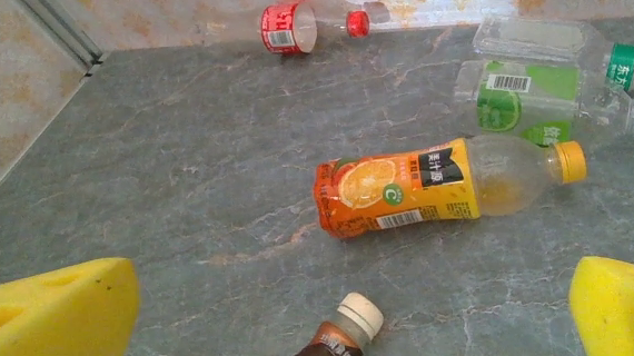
[request] Which direction, left or right from the camera's perspective, does the orange juice bottle at <489, 174> travel if someone pushes it directly toward the white cap at <356, 307>?
[reply] Left
[request] Would the orange juice bottle at <489, 174> survive a crop that discards everything to the left of the gripper?
[reply] Yes
